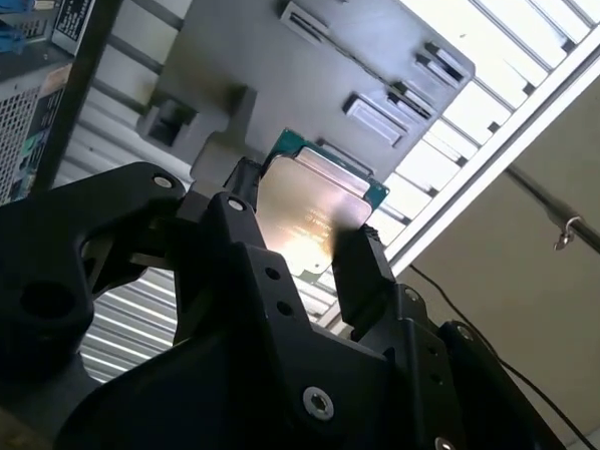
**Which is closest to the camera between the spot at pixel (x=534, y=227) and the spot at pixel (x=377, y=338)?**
The spot at pixel (x=377, y=338)

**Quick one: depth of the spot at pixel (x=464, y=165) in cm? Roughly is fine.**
38 cm

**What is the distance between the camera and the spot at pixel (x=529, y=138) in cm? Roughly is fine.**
37 cm

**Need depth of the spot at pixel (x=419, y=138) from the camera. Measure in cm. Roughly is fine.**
36 cm

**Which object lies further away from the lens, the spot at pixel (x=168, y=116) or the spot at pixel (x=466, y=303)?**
The spot at pixel (x=466, y=303)

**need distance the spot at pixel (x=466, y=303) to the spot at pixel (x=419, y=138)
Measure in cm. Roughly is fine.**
139 cm

